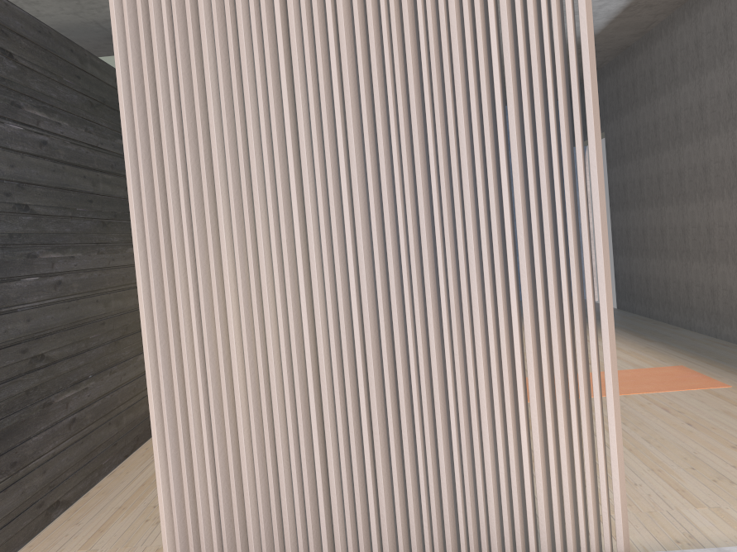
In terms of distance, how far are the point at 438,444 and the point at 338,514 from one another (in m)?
0.29

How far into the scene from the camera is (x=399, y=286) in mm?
1739

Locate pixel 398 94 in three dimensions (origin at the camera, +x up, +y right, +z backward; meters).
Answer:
(0.42, 0.07, -1.70)

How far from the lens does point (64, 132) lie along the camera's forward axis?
3400 mm

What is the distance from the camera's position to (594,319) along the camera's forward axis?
172 centimetres

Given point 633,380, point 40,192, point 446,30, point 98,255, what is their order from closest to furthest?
1. point 446,30
2. point 40,192
3. point 98,255
4. point 633,380

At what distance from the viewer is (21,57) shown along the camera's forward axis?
3.04 m

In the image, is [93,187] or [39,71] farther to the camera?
[93,187]

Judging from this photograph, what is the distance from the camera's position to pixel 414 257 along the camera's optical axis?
1717 millimetres

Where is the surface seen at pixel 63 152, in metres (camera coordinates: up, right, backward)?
(0.57, -1.41, -3.37)

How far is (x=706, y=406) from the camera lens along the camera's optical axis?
3947 mm

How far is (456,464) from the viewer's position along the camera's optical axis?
5.71 feet

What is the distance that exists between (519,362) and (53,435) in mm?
2185

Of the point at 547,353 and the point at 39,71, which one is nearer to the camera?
the point at 547,353

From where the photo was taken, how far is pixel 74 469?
3217mm

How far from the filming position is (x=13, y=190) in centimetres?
289

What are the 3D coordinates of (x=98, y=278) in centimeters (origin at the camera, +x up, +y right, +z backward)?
(-1, -136, -367)

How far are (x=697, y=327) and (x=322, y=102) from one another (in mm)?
5596

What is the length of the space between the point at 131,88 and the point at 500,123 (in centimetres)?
88

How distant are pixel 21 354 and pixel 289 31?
6.08ft

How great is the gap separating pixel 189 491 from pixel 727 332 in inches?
205

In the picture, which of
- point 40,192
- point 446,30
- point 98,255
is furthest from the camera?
point 98,255

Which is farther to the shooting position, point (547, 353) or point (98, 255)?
point (98, 255)
